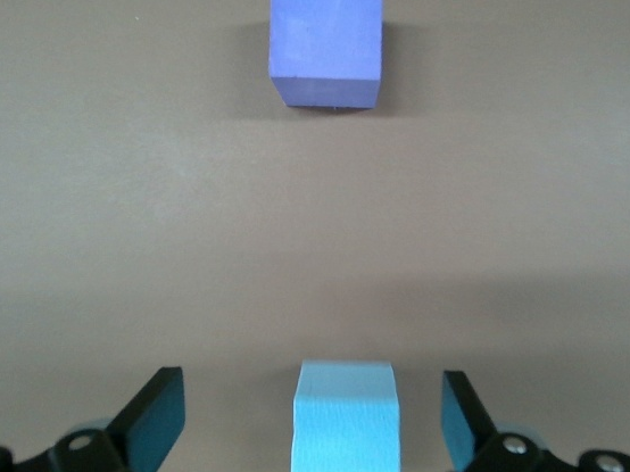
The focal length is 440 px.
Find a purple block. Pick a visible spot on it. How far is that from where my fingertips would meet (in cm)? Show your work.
Where the fingertips would meet: pixel (317, 380), depth: about 16.4 cm
Purple block: pixel (326, 36), depth: about 23.5 cm
Ahead = object depth - fingertip depth = 23.5 - 16.4 = 7.1 cm
Right of the fingertips: about 0.0 cm
Down from the fingertips: about -15.8 cm
Total distance = sqrt(ahead^2 + right^2 + down^2) = sqrt(7.1^2 + 0.0^2 + (-15.8)^2) = 17.3 cm
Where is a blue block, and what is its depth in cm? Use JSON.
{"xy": [346, 429], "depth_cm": 21.4}
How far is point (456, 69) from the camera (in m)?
0.294
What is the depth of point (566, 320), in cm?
29.5
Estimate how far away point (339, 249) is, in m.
0.294
